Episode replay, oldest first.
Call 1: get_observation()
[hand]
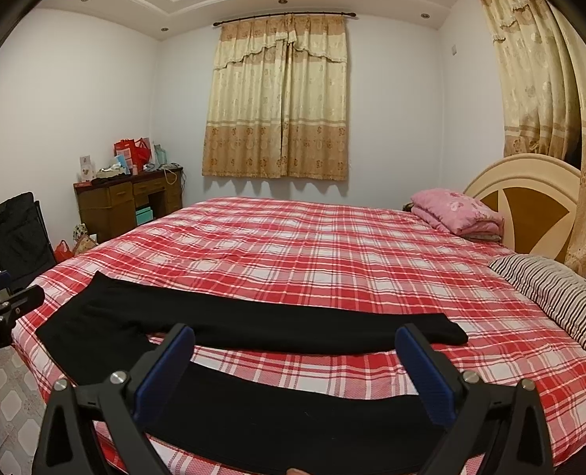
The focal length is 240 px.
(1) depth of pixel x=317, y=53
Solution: 192 centimeters
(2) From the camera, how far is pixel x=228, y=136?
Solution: 236 centimeters
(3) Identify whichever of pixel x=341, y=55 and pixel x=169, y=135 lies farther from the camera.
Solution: pixel x=169, y=135
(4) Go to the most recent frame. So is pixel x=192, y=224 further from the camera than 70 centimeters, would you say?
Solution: yes
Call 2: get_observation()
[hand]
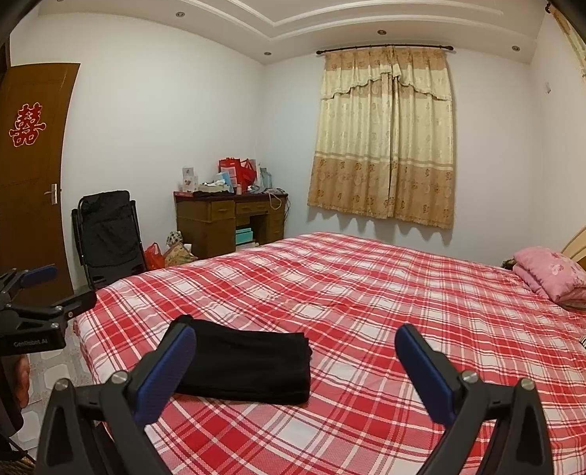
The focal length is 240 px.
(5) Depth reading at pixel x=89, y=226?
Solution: 140 centimeters
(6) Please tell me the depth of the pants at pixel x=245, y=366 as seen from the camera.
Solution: 36 centimeters
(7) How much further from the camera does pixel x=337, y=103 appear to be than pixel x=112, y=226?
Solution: 78 centimeters
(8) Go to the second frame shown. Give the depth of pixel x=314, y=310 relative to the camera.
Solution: 61 centimeters
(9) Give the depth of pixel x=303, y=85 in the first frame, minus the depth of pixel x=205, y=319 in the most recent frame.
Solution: 154 centimeters
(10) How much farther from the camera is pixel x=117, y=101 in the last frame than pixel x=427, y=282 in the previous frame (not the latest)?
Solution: 90 centimeters
